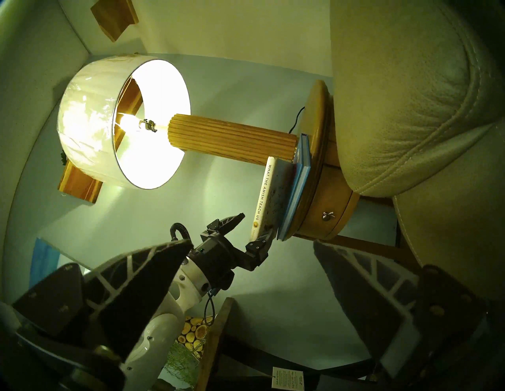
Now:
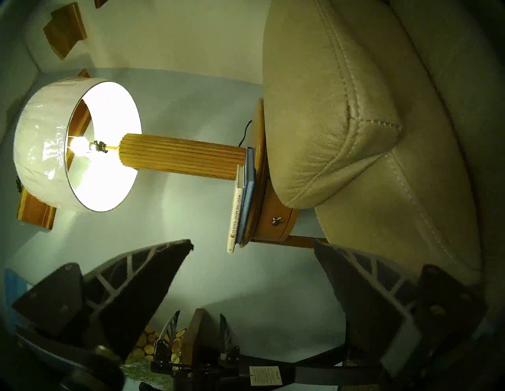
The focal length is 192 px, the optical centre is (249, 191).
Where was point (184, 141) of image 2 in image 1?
[233, 123]
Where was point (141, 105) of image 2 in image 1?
[191, 89]
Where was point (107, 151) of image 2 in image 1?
[156, 130]
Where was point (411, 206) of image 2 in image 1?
out of view
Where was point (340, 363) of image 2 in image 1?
[364, 377]
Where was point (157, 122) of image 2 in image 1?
[206, 106]
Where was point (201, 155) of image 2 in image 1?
[249, 139]
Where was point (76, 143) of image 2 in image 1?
[126, 120]
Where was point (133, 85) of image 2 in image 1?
[184, 70]
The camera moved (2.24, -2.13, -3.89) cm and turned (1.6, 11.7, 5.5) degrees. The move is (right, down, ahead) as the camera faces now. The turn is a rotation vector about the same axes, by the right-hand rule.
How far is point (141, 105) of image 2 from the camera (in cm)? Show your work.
Match in image 1: (191, 89)
Lens distortion: too large to triangulate
Depth: about 111.0 cm
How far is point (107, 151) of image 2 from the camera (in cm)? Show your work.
Match in image 1: (156, 130)
Lens distortion: too large to triangulate
Depth: about 63.5 cm
